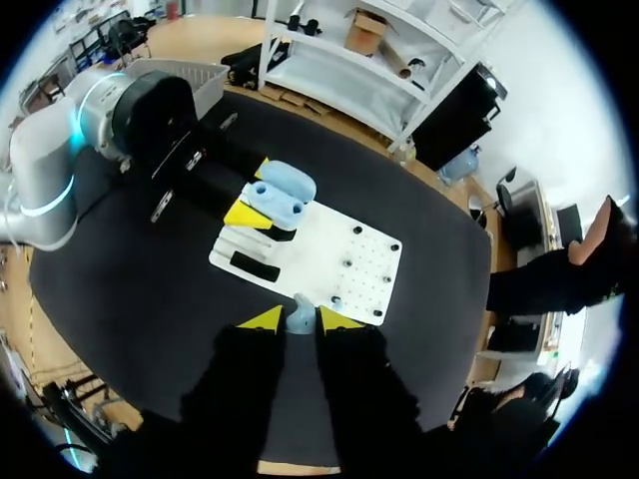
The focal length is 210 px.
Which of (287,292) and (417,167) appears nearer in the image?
(287,292)

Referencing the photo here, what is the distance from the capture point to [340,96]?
4.226ft

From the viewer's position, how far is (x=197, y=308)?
0.264 m

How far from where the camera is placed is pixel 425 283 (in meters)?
0.367

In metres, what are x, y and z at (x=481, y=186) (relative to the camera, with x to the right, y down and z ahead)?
(1.883, -0.504, 1.660)

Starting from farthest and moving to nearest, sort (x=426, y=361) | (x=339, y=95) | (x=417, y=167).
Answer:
(x=417, y=167)
(x=339, y=95)
(x=426, y=361)

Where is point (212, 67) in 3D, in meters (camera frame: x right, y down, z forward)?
(-0.203, -0.354, 0.312)

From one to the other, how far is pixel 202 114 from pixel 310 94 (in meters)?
1.199

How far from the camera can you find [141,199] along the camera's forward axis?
28.0cm

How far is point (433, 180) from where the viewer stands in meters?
1.476

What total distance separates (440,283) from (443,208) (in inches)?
7.36

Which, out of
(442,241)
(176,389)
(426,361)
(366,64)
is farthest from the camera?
(366,64)

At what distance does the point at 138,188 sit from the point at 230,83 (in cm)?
155.5

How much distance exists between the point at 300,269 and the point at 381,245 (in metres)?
0.153

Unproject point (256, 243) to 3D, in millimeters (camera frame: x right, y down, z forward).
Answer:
(-76, 17, 307)

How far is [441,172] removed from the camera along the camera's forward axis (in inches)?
57.51

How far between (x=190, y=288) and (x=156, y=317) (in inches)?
3.11

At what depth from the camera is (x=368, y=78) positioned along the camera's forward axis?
1365mm

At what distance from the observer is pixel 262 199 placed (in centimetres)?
16.2

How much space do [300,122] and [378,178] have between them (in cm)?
20.1

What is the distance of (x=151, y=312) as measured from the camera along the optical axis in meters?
0.241

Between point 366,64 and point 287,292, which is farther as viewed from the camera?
point 366,64

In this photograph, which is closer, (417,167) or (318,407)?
(318,407)
